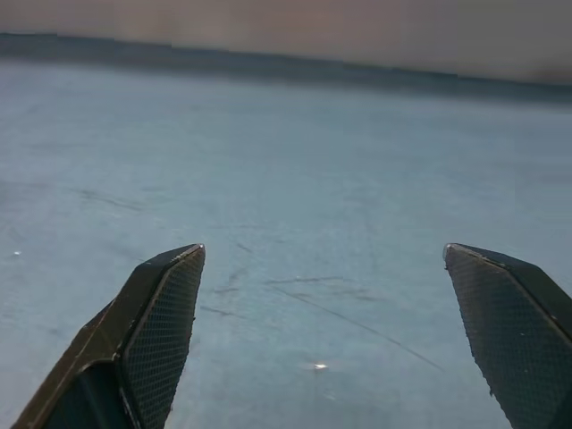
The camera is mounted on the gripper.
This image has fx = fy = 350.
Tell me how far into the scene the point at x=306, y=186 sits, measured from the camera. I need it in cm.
25.8 centimetres

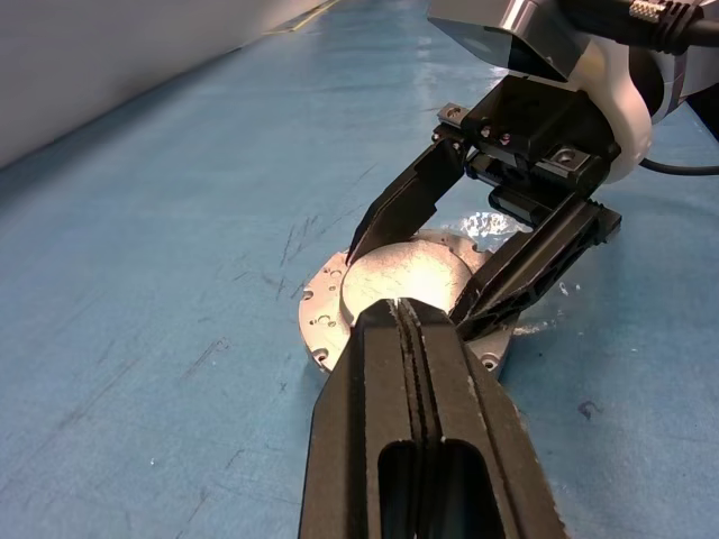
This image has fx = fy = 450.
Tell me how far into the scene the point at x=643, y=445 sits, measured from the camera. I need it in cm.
16.2 centimetres

